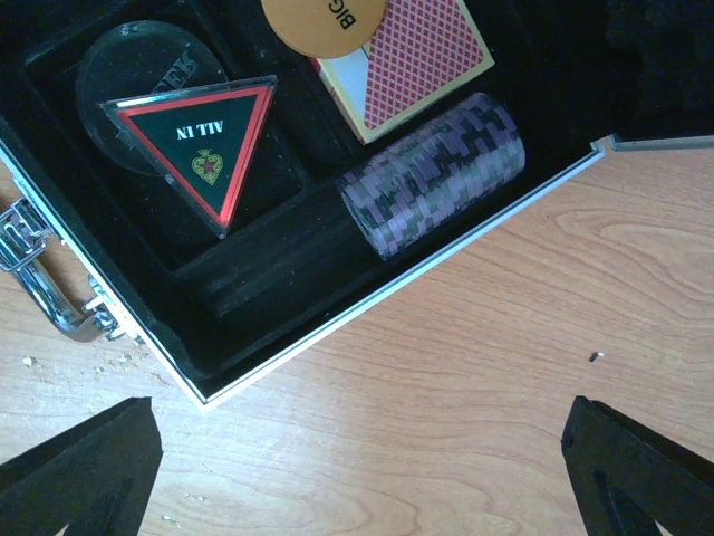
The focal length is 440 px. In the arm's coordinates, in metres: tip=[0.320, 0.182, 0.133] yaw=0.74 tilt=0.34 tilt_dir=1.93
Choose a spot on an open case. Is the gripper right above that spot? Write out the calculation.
Open case: pixel (279, 296)
Going straight down, the gripper lands at: (336, 318)
Gap right in the image ≈ -0.024 m
Gap up in the image ≈ 0.005 m
Image right, in the arm's axes = (cos(yaw), sin(yaw)) = (cos(0.74), sin(0.74)) = (0.738, 0.674)
Image up, in the arm's axes = (-sin(yaw), cos(yaw)) = (-0.674, 0.738)
Move = gap right × image right + gap up × image up = -0.024 × (0.738, 0.674) + 0.005 × (-0.674, 0.738) = (-0.021, -0.012) m
Target = tip + move = (0.320, 0.182) + (-0.021, -0.012) = (0.299, 0.170) m
Distance to move = √((-0.021)² + (-0.012)²) = 0.024 m
Lined up (within 0.02 m)? 0.024 ≥ 0.02, so no
